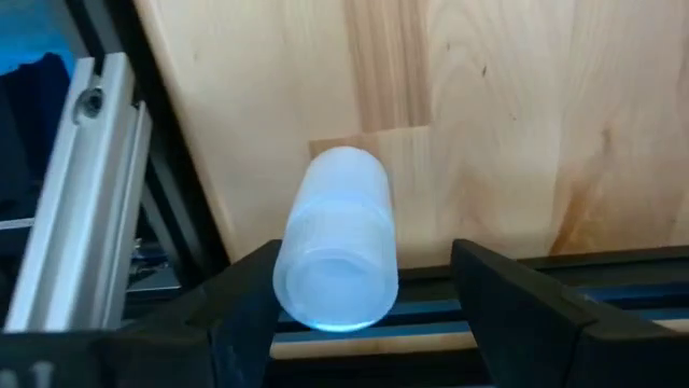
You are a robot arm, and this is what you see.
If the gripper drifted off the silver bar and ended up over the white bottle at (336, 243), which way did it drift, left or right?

Right.

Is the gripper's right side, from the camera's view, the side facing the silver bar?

No.

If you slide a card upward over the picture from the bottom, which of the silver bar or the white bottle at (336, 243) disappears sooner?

The white bottle.

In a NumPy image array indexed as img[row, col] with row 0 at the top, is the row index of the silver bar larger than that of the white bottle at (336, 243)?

No.

